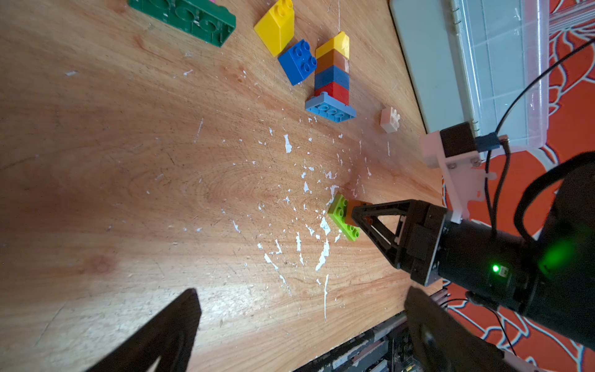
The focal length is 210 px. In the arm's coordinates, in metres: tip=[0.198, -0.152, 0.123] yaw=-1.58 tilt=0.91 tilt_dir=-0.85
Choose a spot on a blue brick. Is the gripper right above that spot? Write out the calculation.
Blue brick: pixel (298, 62)
Spot straight below the gripper: (210, 253)
Offset right in the image ≈ 0.078 m
Offset up in the image ≈ 0.178 m
Image right, in the arm's axes = (cos(yaw), sin(yaw)) = (cos(-1.58), sin(-1.58)) = (-0.009, -1.000)
Image up, in the arm's axes = (-sin(yaw), cos(yaw)) = (1.000, -0.009)
Move = offset right × image right + offset up × image up = 0.078 × (-0.009, -1.000) + 0.178 × (1.000, -0.009) = (0.177, -0.080) m
Goal = tip + move = (0.198, -0.152) + (0.177, -0.080) = (0.375, -0.232) m
Distance to move = √(0.177² + (-0.080)²) = 0.194 m
Lined up (within 0.02 m)? 0.194 ≥ 0.02, so no
